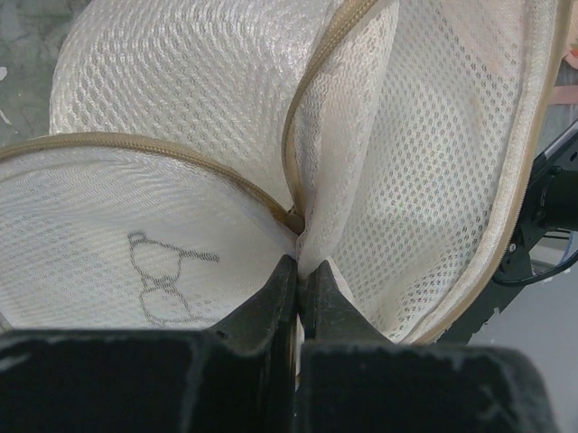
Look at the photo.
The camera sees the surface at (x=87, y=276) at a depth of 18.7 cm.
Going straight from the surface at (x=561, y=262) to the surface at (x=183, y=171) covers 45.7 cm.
Between the surface at (x=561, y=262) and the surface at (x=289, y=50), the one lying at greater depth is the surface at (x=561, y=262).
The segment joining the surface at (x=289, y=50) and the surface at (x=545, y=127) has a length of 35.2 cm.
Measured from the camera, the surface at (x=215, y=67) is 17.4 cm away.
Out of the surface at (x=545, y=127) and the surface at (x=260, y=211), closest to the camera is the surface at (x=260, y=211).
In the real scene, the surface at (x=260, y=211) and the surface at (x=215, y=67) are separated by 6.6 cm, point to point.
